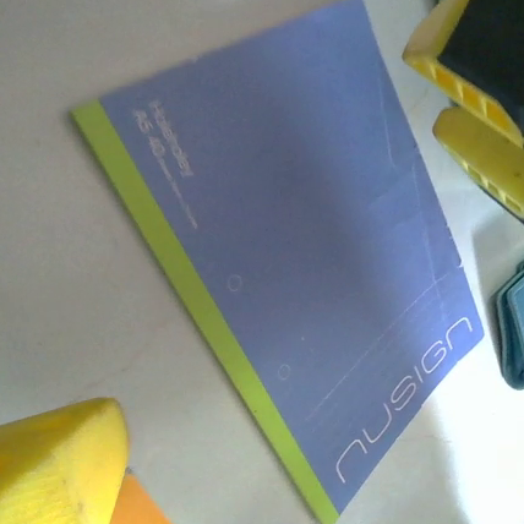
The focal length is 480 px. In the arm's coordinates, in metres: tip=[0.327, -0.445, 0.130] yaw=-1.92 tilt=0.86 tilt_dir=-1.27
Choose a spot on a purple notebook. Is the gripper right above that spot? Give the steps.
Purple notebook: at (298, 245)
Going straight down, the gripper lands at: (133, 351)
Offset right in the image ≈ 0.073 m
Offset up in the image ≈ 0.037 m
Image right, in the arm's axes = (cos(yaw), sin(yaw)) = (cos(-1.92), sin(-1.92)) = (-0.342, -0.940)
Image up, in the arm's axes = (-sin(yaw), cos(yaw)) = (0.940, -0.342)
Move = offset right * image right + offset up * image up = 0.073 * (-0.342, -0.940) + 0.037 * (0.940, -0.342) = (0.010, -0.081) m
Target = tip + move = (0.327, -0.445) + (0.010, -0.081) = (0.337, -0.526) m
Distance to move = sqrt(0.010^2 + (-0.081)^2) = 0.082 m
Lined up (within 0.02 m)? 0.082 >= 0.02, so no
